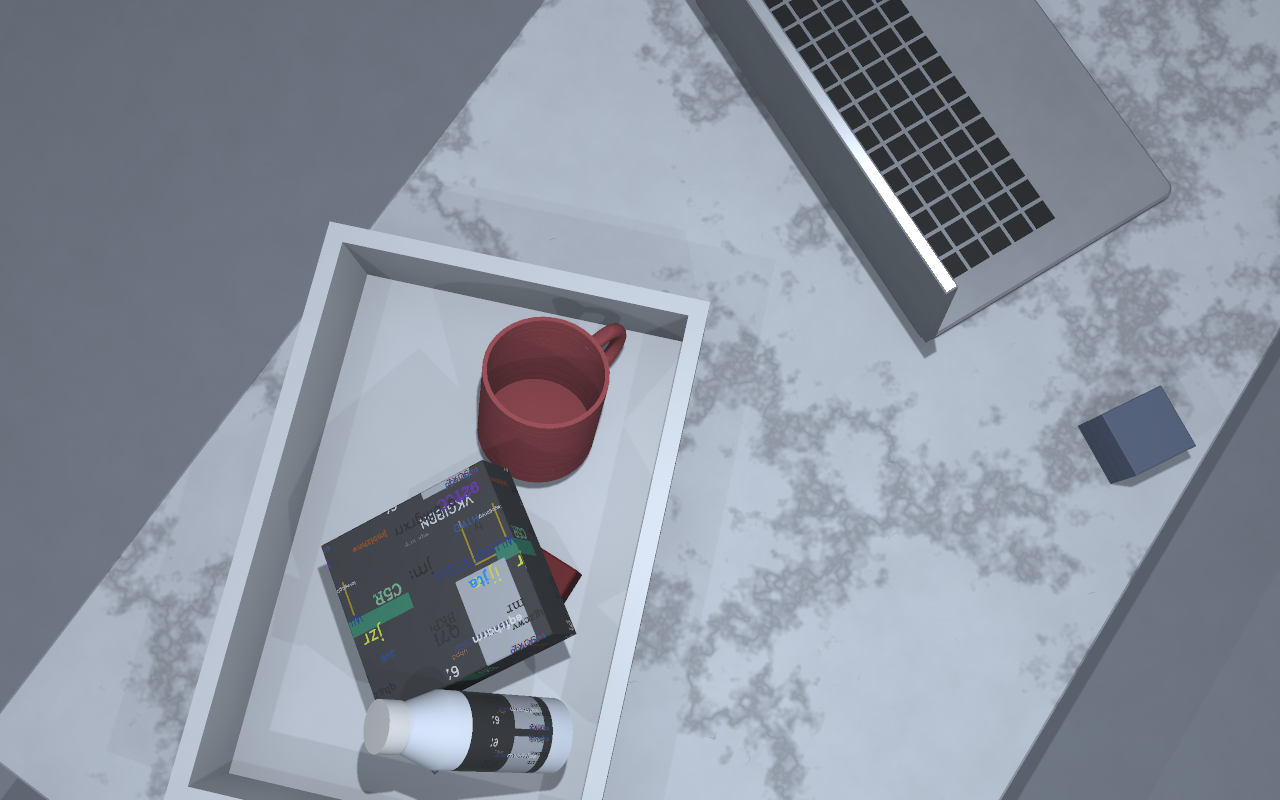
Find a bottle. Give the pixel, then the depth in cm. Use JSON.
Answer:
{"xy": [472, 731], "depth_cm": 66.8}

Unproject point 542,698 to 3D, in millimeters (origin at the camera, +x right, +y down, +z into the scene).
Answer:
(-60, 183, 722)

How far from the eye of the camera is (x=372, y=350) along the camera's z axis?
843mm

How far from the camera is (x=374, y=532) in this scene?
0.722 metres

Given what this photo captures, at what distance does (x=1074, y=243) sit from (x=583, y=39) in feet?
1.291

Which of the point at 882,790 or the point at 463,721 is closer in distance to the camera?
the point at 463,721

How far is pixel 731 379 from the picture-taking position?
841mm

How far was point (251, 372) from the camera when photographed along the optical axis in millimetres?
1689

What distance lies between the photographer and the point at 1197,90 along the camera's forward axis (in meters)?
0.883

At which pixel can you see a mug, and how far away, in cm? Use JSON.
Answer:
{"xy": [544, 391], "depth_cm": 82.8}

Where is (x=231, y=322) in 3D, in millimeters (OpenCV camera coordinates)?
(-592, -112, 1704)

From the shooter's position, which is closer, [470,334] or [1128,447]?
[1128,447]

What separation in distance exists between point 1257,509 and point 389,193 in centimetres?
132.1

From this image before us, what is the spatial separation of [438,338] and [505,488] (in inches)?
6.58

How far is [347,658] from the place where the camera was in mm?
801

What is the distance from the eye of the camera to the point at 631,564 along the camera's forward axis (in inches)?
31.99

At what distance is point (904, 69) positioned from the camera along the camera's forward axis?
2.866 feet

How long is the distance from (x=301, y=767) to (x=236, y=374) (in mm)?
1009

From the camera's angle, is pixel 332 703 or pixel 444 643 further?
pixel 332 703
